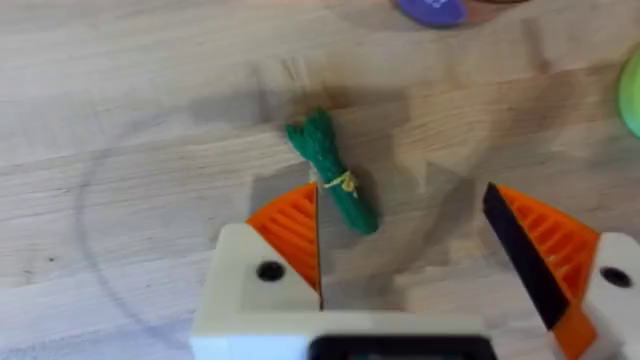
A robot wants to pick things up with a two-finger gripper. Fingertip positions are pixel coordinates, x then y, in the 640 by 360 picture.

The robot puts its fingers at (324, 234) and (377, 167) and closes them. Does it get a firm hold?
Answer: Yes

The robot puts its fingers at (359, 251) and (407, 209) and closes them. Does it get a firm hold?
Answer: No

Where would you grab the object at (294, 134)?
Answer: [[311, 190], [357, 160]]

